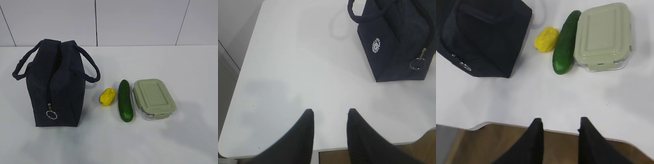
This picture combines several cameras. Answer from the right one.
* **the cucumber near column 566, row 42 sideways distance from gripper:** 0.019 meters to the right
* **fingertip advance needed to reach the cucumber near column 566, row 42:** 0.334 meters
